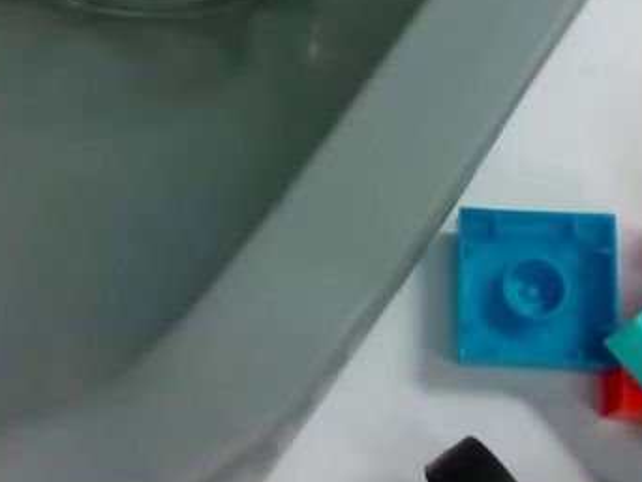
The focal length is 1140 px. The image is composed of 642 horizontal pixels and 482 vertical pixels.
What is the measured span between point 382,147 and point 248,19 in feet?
0.572

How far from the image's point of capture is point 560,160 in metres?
0.251

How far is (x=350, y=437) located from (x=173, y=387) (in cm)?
16.5

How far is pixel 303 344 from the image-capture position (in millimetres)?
81

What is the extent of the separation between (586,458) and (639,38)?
0.093 meters

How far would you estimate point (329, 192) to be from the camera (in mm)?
86

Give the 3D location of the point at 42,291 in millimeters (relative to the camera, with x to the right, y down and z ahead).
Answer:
(-59, 11, 240)

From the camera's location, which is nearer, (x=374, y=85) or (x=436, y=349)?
(x=374, y=85)

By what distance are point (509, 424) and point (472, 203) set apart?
0.047 meters

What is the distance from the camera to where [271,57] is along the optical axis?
0.254 m

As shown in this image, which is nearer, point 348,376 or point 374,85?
point 374,85

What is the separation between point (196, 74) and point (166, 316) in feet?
0.181

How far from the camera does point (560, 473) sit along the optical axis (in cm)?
23.5

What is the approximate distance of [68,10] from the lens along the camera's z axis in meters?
0.256

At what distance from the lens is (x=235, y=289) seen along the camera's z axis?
3.17 inches

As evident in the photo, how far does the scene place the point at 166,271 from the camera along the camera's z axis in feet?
0.791

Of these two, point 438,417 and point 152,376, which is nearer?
point 152,376

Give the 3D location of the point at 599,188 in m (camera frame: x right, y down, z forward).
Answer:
(0.060, -0.011, 0.249)

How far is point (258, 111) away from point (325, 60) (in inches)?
0.75

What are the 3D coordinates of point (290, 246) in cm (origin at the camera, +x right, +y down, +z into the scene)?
(-0.2, 0.0, 8.4)

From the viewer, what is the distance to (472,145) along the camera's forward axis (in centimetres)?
8.8
